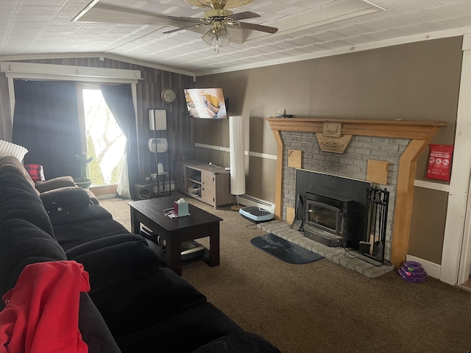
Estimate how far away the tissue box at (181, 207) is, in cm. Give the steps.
Edge pixels: (181, 198), (181, 217)
Actual span ≈ 19.7 cm
Span in pixels = 217 - 198 = 19 px
Focal length ≈ 350 px
Distance from the camera = focal length · actual span / span in pixels = 350 · 19.7 / 19 = 362.9 cm
